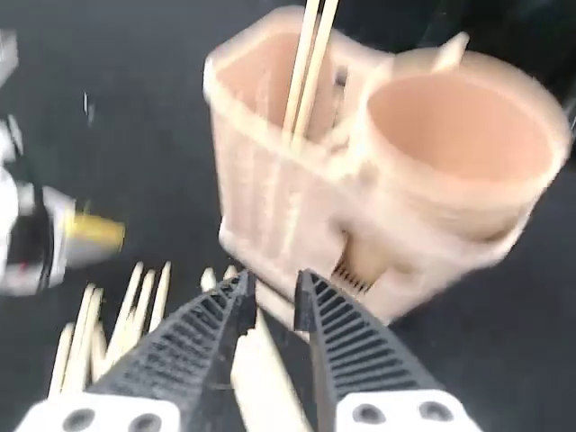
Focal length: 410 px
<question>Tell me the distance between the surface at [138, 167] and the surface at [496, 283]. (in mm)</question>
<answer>288 mm.</answer>
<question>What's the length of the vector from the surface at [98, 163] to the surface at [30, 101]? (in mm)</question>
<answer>88 mm.</answer>
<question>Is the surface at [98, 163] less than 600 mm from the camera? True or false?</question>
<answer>True.</answer>
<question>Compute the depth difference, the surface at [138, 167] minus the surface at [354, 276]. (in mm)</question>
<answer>88 mm.</answer>
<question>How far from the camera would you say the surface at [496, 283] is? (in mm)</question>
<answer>305 mm.</answer>
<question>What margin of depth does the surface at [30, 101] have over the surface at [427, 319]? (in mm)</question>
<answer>53 mm.</answer>
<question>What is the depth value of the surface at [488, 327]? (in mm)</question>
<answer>290 mm.</answer>
